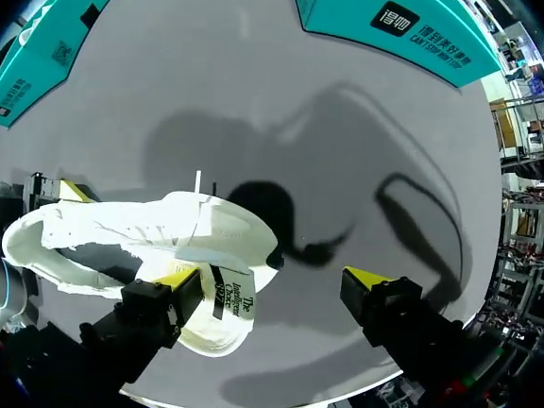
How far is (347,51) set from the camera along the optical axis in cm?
19.7

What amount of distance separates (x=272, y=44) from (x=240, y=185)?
0.582 feet

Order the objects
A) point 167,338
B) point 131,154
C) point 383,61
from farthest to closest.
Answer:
1. point 383,61
2. point 131,154
3. point 167,338

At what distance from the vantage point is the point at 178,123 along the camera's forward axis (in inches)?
7.17

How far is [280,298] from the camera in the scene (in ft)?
0.671

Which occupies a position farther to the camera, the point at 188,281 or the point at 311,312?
the point at 311,312

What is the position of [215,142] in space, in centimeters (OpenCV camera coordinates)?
(-5.6, -6.2, 18.8)

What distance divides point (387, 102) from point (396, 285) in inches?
9.42

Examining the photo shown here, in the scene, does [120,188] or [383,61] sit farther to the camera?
[383,61]

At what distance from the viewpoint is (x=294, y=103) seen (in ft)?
0.637

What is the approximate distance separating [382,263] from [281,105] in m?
0.224

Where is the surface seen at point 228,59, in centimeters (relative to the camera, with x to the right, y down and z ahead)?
(-5.0, -16.5, 18.3)

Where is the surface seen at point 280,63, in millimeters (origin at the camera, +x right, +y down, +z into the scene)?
(10, -161, 190)

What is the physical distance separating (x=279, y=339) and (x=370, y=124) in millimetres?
285

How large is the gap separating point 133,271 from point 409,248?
35.0 cm

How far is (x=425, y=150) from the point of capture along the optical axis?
218mm

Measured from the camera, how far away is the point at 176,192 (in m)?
0.182

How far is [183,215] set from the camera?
0.164 metres

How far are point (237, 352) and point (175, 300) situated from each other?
194 millimetres

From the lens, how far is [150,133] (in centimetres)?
17.9

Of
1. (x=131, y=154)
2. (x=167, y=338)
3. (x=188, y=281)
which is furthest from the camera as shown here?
(x=131, y=154)

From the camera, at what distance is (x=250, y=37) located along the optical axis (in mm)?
183

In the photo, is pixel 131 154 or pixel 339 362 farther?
pixel 339 362
